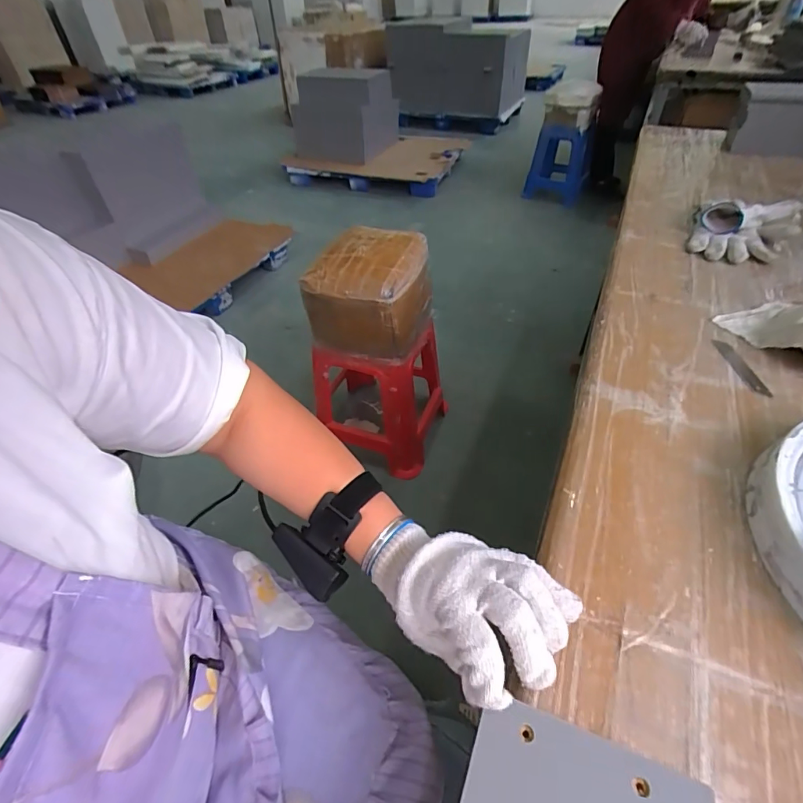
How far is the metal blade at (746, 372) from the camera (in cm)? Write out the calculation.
Opposite edges: (718, 339), (766, 396)
Physical span: about 8.7 cm
Span in pixels = sqrt((766 - 718)^2 + (396 - 339)^2) = 75 px
Focal length: about 440 px
Depth = focal length * physical span / span in pixels = 440 * 8.7 / 75 = 51.0 cm
